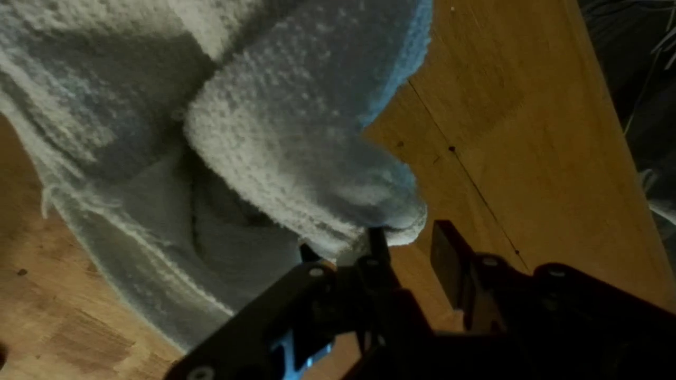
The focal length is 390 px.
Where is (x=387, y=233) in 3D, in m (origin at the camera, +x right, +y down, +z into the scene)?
(0.020, 0.017, 0.160)

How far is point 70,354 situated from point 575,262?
0.490 metres

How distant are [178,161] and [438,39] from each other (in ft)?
0.714

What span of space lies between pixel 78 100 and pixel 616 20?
1642mm

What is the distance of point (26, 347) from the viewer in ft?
0.986

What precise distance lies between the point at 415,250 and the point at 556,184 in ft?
0.494

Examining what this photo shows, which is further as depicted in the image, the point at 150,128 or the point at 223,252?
the point at 223,252

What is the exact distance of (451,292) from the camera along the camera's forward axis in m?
0.150

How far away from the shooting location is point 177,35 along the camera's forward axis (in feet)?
0.440

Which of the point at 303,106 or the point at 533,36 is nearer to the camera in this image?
the point at 303,106

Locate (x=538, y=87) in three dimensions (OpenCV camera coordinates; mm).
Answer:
(167, -88, 325)

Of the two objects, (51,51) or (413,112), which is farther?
(413,112)

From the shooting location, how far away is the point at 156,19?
0.129 metres

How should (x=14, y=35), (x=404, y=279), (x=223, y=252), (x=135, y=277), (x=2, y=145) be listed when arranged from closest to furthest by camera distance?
(x=14, y=35) < (x=135, y=277) < (x=223, y=252) < (x=2, y=145) < (x=404, y=279)

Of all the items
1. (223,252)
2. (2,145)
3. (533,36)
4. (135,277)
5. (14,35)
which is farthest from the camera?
(533,36)

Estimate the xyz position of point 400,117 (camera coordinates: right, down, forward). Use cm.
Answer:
(4.8, -5.9, 30.5)

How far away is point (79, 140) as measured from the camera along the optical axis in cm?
12.6

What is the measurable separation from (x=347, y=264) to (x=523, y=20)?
255 mm

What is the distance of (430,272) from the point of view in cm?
37.5

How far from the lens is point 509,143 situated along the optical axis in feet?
1.115

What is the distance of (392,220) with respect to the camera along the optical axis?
0.511ft

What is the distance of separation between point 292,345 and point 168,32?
0.111 metres

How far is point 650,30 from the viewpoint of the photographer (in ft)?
4.346
